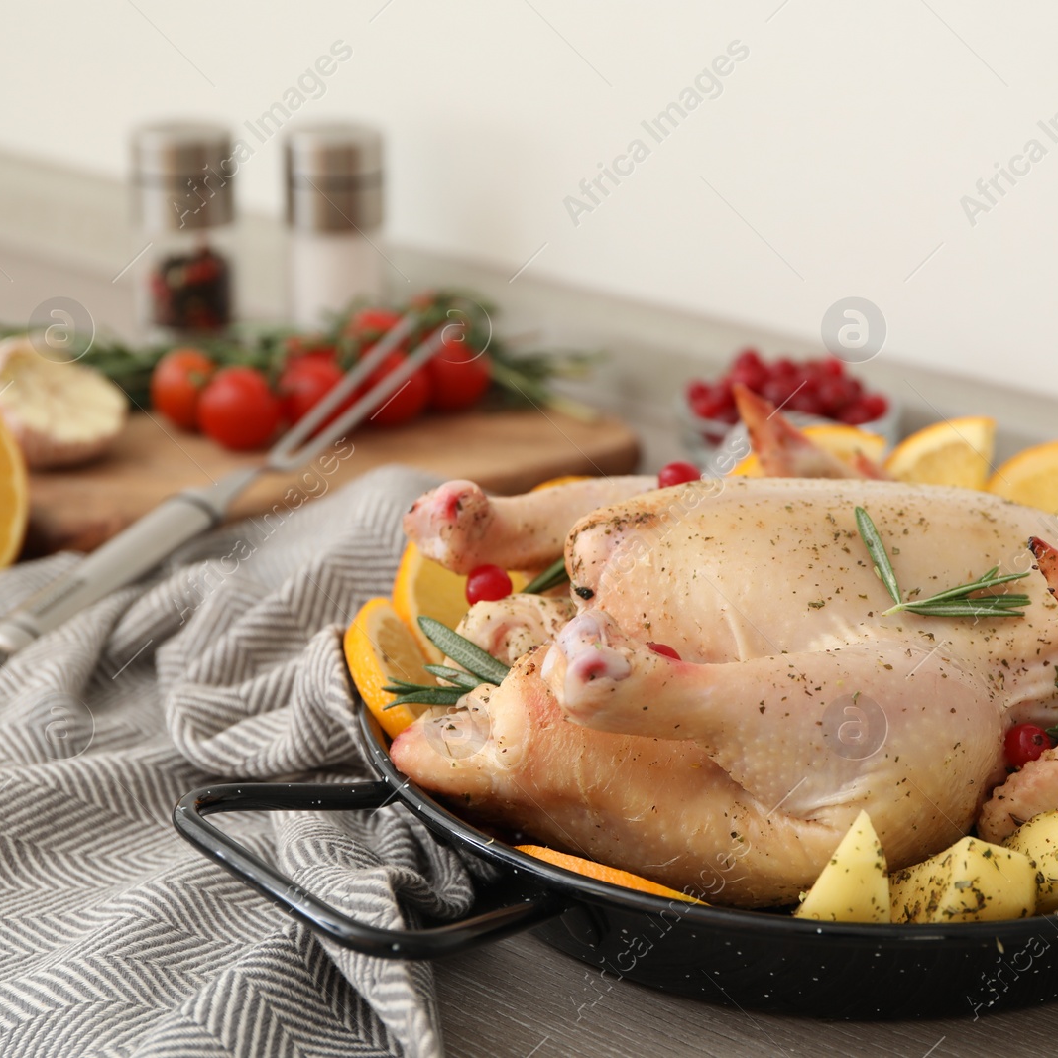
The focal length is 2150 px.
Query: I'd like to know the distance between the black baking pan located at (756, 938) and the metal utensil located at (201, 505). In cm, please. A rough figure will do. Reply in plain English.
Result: Straight line: 39 centimetres.
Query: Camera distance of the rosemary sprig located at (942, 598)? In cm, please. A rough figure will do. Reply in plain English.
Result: The rosemary sprig located at (942, 598) sits about 60 centimetres away.
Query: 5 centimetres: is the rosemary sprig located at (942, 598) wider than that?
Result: no
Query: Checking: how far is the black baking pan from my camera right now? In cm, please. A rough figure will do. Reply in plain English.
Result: Around 54 centimetres.
